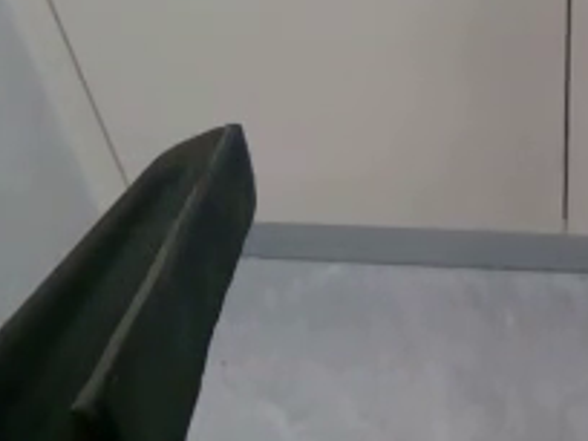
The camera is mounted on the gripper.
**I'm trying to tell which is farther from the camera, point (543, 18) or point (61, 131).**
point (61, 131)

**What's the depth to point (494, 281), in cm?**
94.8 centimetres

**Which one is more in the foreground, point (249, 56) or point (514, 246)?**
point (249, 56)

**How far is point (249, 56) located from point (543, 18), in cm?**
24.0 centimetres

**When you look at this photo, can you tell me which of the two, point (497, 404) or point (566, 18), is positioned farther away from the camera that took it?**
point (497, 404)

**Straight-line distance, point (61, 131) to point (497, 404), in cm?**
45.6 centimetres

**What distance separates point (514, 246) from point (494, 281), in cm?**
4.3 centimetres

